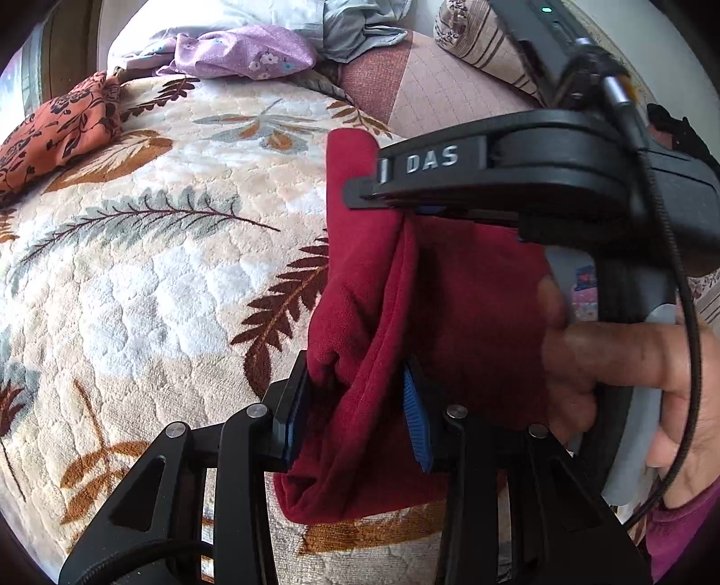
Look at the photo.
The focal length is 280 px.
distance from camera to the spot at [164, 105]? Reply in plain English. Its depth is about 25.7 cm.
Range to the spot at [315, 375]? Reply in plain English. I'd say 10.4 cm.
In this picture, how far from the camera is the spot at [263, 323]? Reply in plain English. Looks like 15.4 cm.
